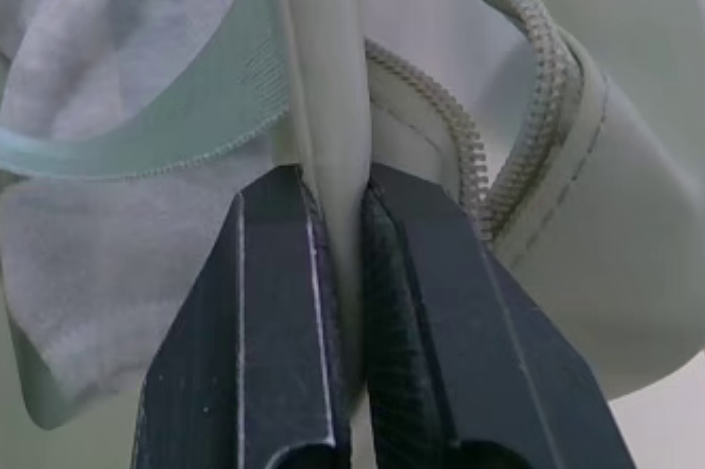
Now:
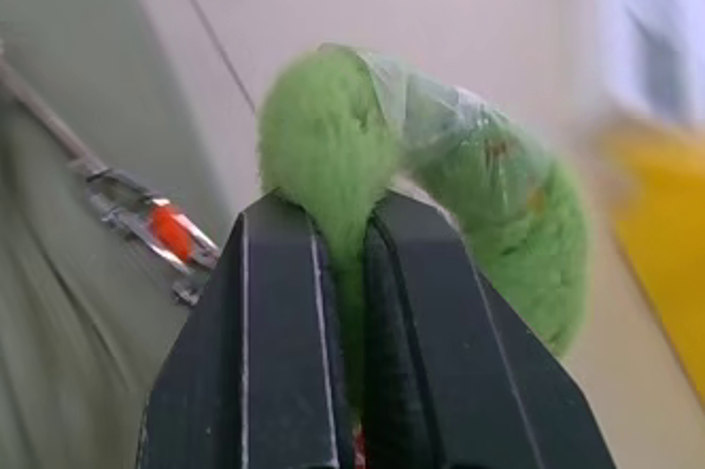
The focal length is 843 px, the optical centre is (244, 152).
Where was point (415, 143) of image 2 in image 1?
moved
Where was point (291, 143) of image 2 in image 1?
moved
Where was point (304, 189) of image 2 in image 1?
moved
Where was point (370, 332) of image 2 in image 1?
on the gripper
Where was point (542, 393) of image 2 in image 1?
on the gripper
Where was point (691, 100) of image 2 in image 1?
out of view
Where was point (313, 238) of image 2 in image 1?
on the gripper
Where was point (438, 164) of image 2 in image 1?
moved
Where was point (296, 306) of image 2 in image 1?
on the gripper
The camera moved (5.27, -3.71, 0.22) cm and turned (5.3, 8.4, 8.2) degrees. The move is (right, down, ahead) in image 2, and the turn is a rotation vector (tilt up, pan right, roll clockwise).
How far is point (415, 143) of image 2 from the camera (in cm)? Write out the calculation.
In image 1: it moved, so can't triangulate
Depth ≈ 9.8 cm
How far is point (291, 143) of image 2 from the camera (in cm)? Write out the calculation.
In image 1: it moved, so can't triangulate
Depth ≈ 8.8 cm
